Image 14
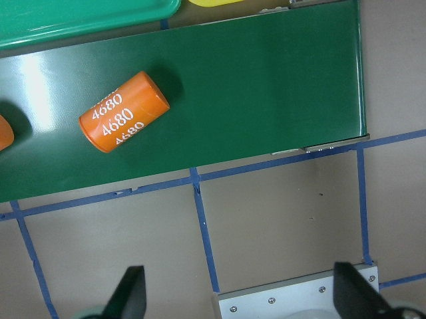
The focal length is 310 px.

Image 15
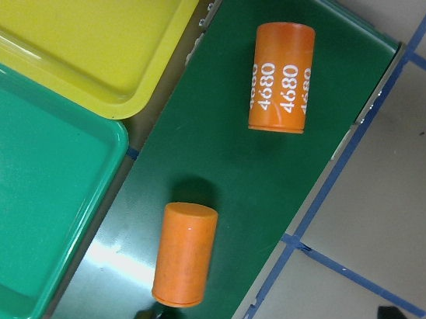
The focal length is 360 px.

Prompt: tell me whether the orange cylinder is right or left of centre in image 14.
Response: left

